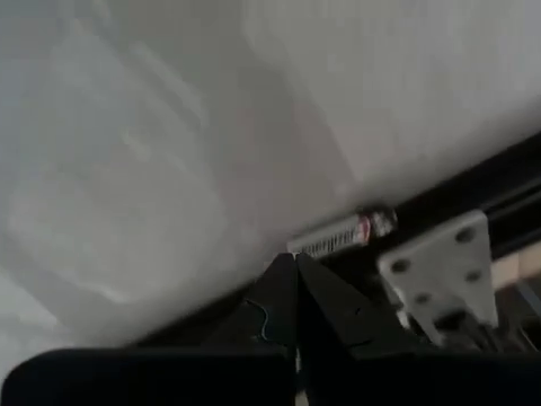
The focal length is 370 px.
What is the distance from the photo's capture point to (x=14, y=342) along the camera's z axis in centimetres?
17.3

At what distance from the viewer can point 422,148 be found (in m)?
0.140

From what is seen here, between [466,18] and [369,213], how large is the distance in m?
0.082

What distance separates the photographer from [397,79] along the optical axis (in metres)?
0.114

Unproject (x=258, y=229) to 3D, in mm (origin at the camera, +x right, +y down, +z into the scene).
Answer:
(-5, 11, 153)

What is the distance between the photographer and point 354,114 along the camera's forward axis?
0.120 m

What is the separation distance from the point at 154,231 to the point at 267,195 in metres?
0.045

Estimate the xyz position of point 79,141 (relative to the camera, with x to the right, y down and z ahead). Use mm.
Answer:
(-55, -18, 102)

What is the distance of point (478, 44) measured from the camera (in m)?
0.111

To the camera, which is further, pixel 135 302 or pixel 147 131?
pixel 135 302

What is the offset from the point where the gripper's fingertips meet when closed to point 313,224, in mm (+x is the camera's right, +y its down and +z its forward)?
(12, -10, 51)

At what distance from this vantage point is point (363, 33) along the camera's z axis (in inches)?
3.92

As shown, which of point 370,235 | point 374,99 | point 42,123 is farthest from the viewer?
point 370,235

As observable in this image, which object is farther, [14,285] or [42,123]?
[14,285]

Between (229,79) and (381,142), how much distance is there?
0.062 meters

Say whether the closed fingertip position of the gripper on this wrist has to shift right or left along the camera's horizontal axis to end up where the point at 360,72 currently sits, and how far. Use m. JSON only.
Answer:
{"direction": "right", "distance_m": 0.020}

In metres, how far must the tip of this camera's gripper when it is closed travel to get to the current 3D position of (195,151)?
0.047

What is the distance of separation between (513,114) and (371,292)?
93 mm

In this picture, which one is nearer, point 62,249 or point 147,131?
point 147,131

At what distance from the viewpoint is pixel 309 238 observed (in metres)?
0.163

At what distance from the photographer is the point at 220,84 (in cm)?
10.0

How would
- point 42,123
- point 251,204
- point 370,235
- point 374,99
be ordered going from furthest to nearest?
point 370,235 → point 251,204 → point 374,99 → point 42,123

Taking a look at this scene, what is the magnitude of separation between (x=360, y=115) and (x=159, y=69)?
6.4cm

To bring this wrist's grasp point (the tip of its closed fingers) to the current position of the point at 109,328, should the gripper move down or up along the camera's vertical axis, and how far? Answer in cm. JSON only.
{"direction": "down", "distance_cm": 4.6}

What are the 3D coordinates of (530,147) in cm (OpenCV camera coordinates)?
(10.6, -2.3, 15.3)

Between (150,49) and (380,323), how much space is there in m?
0.080

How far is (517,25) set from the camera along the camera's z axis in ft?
0.360
